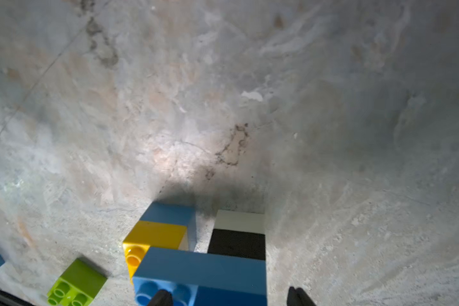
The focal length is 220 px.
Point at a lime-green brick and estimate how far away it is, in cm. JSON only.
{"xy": [80, 283], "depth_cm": 18.3}
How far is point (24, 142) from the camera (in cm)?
14.4
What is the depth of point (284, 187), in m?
0.14
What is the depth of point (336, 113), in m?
0.12
